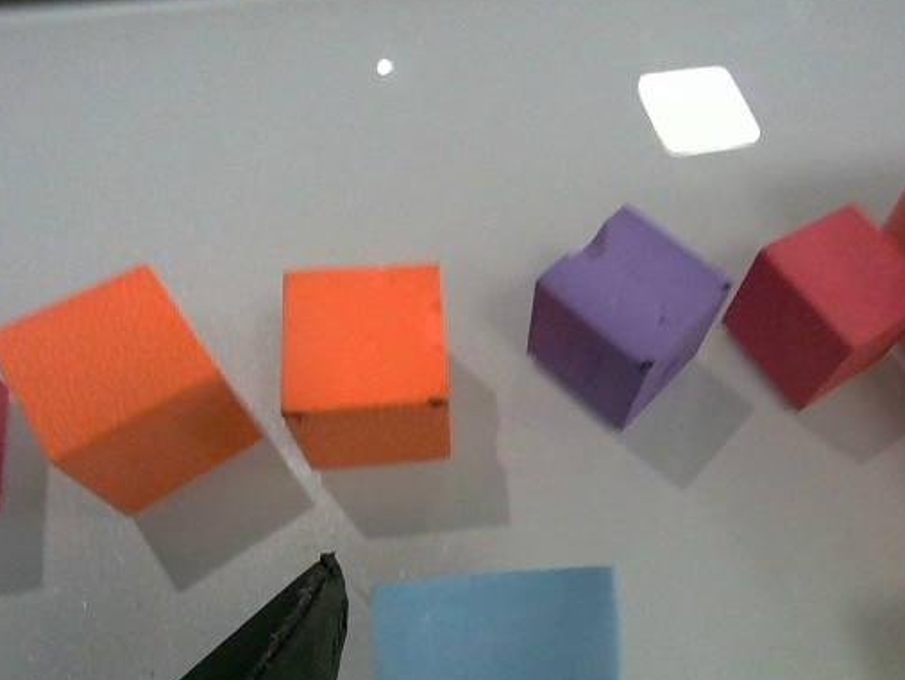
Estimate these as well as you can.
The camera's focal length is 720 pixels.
> Numbering the items starting from the image's right edge, which gets number 1, the pink cube located at (830, 294) or the block located at (127, 405)?
the pink cube
> Taking error as where the robot ended minus where it should be, in image x increasing rightward: if it should be at the block located at (127, 405) but ended at the pink cube located at (830, 294), is the error positive or negative?
positive
